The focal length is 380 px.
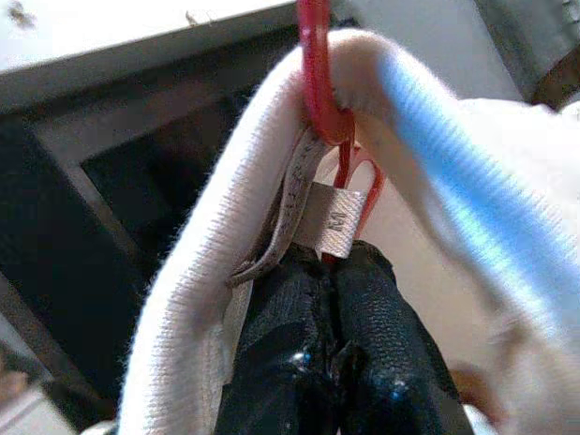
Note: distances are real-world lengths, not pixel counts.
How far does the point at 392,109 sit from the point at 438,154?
0.01 m

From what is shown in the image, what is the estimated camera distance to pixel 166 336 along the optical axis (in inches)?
2.56

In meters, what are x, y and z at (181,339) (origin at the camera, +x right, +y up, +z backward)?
(-0.019, -0.021, -0.066)

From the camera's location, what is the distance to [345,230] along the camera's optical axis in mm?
77

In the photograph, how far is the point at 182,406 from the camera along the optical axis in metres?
0.07

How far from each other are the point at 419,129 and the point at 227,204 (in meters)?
0.04

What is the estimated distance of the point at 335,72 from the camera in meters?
0.07

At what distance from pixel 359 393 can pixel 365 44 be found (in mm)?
57

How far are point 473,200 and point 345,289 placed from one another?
0.03 m

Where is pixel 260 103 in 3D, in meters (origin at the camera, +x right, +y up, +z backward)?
(-0.005, 0.019, -0.064)

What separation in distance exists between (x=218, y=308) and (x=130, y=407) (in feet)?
0.07

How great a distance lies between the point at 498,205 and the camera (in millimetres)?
61

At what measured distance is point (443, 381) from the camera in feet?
0.19

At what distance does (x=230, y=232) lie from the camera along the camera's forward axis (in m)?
0.07

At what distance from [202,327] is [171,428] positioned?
0.057 ft

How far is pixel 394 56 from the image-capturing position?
64 millimetres

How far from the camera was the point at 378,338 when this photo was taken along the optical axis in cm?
6.1

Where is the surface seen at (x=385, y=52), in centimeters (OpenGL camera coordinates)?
(1.6, 2.8, -6.5)
